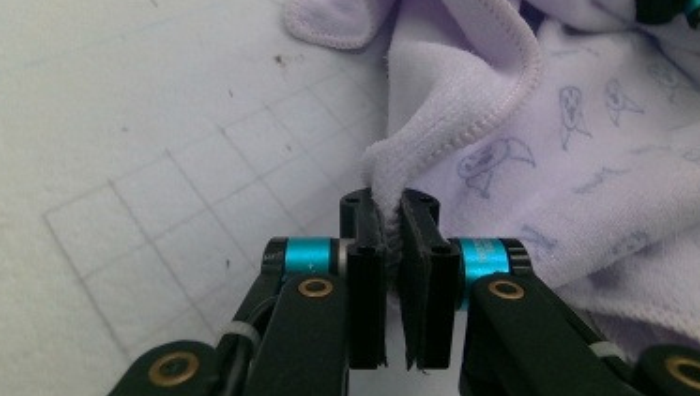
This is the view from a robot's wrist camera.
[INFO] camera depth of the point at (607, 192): 0.137 m
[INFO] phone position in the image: not in view
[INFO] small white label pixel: no small white label in view
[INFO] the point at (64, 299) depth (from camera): 0.106 m
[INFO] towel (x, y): (547, 156)
